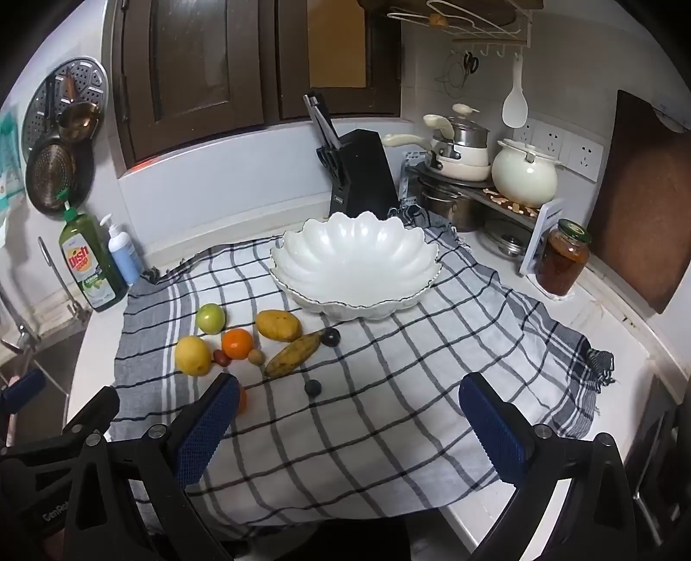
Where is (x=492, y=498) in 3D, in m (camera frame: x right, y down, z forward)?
(0.160, 0.226, 0.201)

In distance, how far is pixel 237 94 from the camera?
0.43m

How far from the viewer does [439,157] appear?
547mm

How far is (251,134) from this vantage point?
19.31 inches

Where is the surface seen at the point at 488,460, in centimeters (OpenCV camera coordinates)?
(16.0, 18.9, 23.3)

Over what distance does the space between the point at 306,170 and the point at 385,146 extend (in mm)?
218

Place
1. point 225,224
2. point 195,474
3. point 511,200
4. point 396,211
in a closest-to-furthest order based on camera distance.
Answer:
point 195,474, point 511,200, point 225,224, point 396,211

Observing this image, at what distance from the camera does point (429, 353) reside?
362mm

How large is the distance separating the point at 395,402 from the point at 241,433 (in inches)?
7.64

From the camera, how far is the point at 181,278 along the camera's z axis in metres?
0.50

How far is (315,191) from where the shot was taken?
0.66 m

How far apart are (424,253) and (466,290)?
10.4 cm

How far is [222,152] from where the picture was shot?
0.48m

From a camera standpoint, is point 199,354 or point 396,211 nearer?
point 199,354

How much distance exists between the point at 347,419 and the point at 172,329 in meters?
0.34

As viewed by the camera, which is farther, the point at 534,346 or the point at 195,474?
the point at 534,346

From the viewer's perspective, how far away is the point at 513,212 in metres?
0.45
